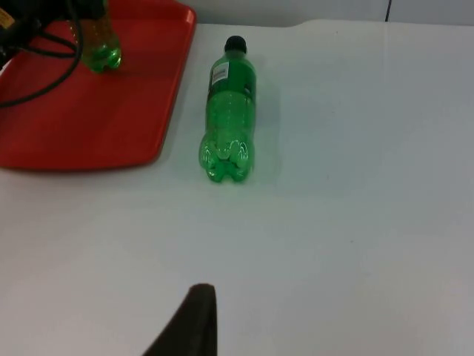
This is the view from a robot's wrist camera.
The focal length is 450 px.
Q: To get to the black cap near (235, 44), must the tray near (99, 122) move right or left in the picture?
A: right
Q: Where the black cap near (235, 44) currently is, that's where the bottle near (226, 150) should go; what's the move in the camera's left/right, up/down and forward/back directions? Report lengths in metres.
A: right by 0.010 meters; up by 0.155 meters; forward by 0.134 meters
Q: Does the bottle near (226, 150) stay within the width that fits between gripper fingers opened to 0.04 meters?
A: no
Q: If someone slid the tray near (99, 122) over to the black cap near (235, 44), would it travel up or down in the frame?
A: up
